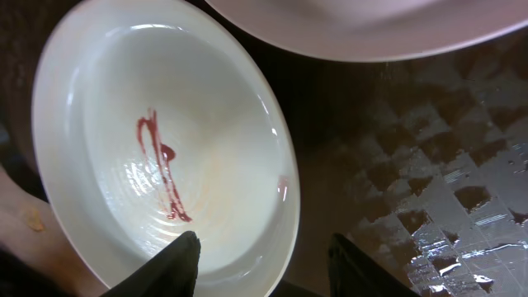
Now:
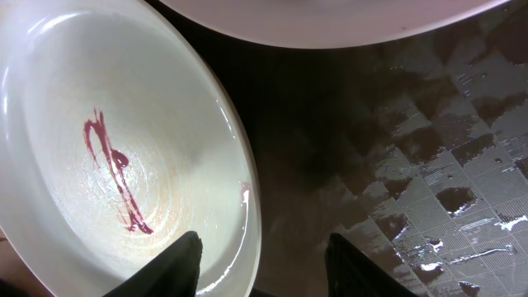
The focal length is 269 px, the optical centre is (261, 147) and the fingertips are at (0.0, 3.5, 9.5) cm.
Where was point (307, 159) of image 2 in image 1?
[337, 157]
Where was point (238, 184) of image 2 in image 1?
[275, 177]
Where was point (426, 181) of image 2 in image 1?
[446, 179]
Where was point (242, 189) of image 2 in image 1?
[280, 182]
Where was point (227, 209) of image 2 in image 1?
[263, 200]
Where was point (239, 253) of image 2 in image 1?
[275, 240]
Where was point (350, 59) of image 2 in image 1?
[382, 71]
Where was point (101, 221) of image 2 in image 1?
[142, 209]
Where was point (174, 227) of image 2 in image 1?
[212, 216]
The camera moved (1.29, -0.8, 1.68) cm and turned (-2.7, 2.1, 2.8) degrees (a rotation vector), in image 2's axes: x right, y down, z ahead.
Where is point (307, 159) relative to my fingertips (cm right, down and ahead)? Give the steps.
Same point in image 1: (337, 157)
Lens distortion: small
Without the rotation = (337, 157) rotated by (2.7, -2.1, -2.8) degrees = (327, 141)
Shift in x = 327 - 307 = 20 px
Pixels from centre = 327 - 261 = 66 px
Depth = (focal length * move right - pixels from centre * move ahead) / shift = (269 * 1.29 - 66 * 1.68) / 20 = (347.01 - 110.88) / 20 = 236.13 / 20 = 11.8 cm
Right of the camera = (x - centre x) * depth / focal length = (307 - 261) * 11.8 / 269 = 2.0 cm
Down from the camera = (y - centre y) * depth / focal length = (159 - 147) * 11.8 / 269 = 0.5 cm
From the fingertips = (right, down, depth) - fingertips = (2.0, 0.5, 11.8) - (0.0, 3.5, 9.5) = (2.0, -3.0, 2.3) cm
Is that point where the fingertips would close? no
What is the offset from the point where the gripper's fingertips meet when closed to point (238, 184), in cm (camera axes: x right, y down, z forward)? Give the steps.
Same point in image 1: (275, 177)
Lens distortion: small
Without the rotation = (275, 177) rotated by (2.7, -2.1, -2.8) degrees = (266, 164)
Shift in x = 266 - 238 = 28 px
Pixels from centre = 266 - 261 = 5 px
Depth = (focal length * move right - pixels from centre * move ahead) / shift = (269 * 1.29 - 5 * 1.68) / 28 = (347.01 - 8.4) / 28 = 338.61 / 28 = 12.1 cm
Right of the camera = (x - centre x) * depth / focal length = (238 - 261) * 12.1 / 269 = -1.0 cm
Down from the camera = (y - centre y) * depth / focal length = (184 - 147) * 12.1 / 269 = 1.7 cm
From the fingertips = (right, down, depth) - fingertips = (-1.0, 1.7, 12.1) - (0.0, 3.5, 9.5) = (-1.0, -1.8, 2.6) cm
Is that point where the fingertips would close? no
